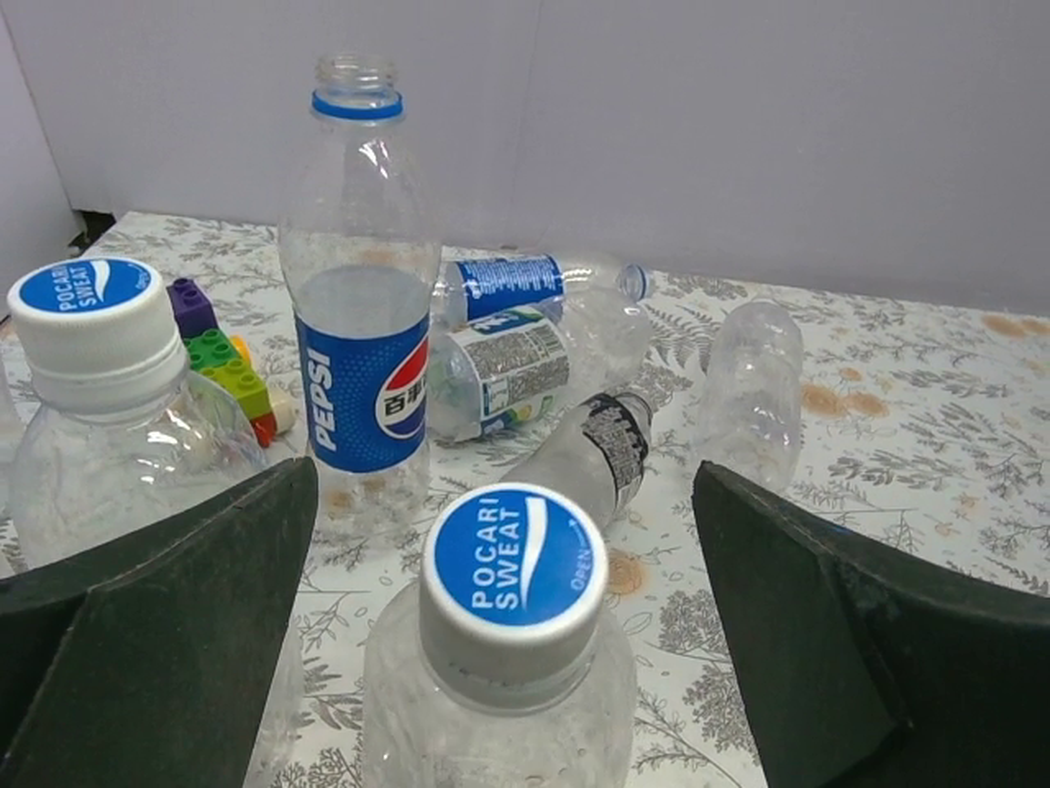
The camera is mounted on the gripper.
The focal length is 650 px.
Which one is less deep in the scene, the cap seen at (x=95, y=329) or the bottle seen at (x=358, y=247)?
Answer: the cap
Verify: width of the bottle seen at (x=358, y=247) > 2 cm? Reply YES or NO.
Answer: YES
